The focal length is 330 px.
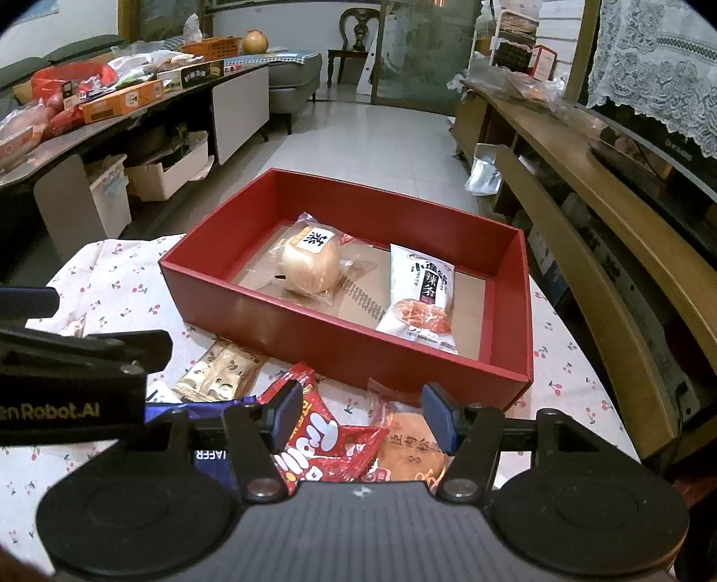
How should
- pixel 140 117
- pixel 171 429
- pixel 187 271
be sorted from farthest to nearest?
1. pixel 140 117
2. pixel 187 271
3. pixel 171 429

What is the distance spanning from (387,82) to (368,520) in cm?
278.1

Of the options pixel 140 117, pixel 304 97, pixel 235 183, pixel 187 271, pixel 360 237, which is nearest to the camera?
pixel 187 271

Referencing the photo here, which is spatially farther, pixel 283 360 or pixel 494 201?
pixel 494 201

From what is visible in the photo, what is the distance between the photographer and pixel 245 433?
75 mm

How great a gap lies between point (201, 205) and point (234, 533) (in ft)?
3.595

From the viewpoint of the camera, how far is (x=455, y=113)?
218.1 cm

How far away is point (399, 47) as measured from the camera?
1.939 metres

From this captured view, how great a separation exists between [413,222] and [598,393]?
0.865ft

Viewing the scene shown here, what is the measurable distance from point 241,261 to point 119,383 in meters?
0.287

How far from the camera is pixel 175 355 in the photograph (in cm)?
25.4

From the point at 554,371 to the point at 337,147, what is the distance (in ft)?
4.565

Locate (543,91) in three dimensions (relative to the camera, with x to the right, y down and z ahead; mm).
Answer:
(562, -684, 752)

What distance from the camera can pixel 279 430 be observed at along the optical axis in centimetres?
9.2

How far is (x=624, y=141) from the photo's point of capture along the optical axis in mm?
617

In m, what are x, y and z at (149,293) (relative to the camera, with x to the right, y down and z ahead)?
(-0.222, -0.020, 0.298)

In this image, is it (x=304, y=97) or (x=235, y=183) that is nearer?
(x=235, y=183)

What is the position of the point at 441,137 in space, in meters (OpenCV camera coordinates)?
(0.454, -0.991, 1.681)

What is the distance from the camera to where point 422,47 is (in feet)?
6.207

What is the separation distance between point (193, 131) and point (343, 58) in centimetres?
271.3

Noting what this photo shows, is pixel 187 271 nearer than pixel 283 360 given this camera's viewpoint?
Yes

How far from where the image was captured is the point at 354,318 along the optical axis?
30.0 cm

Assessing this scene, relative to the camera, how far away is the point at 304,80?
130.7 cm
